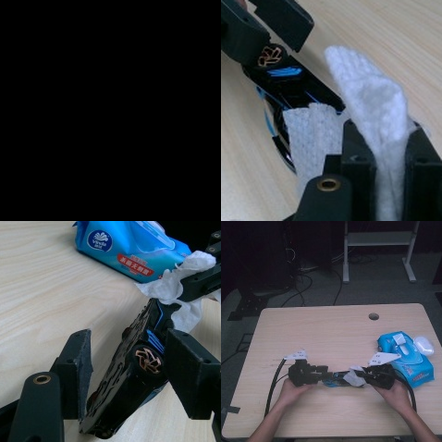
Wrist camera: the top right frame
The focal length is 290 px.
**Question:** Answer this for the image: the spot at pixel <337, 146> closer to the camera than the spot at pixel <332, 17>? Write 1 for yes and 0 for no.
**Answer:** 1

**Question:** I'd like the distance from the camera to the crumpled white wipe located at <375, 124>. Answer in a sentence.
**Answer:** Looking through the camera, the crumpled white wipe located at <375, 124> is about 9.6 centimeters away.

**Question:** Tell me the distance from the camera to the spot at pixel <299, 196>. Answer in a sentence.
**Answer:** The distance between the lens and the spot at pixel <299, 196> is 16.6 centimeters.

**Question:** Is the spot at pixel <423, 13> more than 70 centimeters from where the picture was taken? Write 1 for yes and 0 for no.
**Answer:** 0

